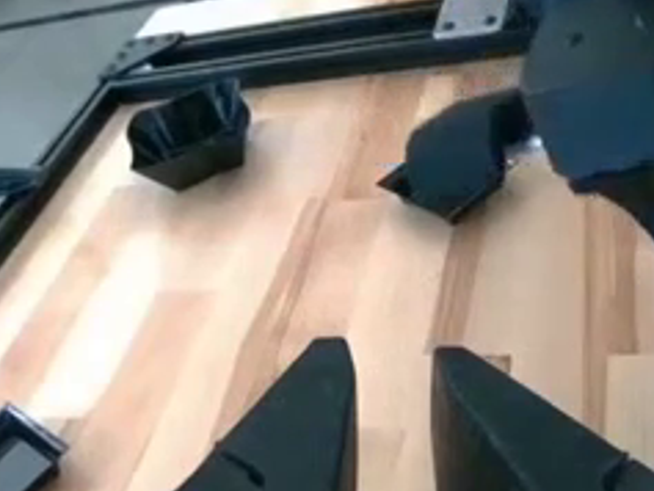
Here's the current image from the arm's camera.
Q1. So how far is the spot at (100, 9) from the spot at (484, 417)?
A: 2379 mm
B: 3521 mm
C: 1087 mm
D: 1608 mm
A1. B

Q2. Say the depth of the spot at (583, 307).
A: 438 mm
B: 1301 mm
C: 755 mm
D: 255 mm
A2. A

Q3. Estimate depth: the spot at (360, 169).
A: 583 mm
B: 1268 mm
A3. A

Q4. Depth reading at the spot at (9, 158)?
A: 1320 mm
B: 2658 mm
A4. B

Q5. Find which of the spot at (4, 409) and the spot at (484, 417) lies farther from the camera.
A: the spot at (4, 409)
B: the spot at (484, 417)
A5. A

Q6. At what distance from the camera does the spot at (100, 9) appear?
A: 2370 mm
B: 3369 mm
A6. B

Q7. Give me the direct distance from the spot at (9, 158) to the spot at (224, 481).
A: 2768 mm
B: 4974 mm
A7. A

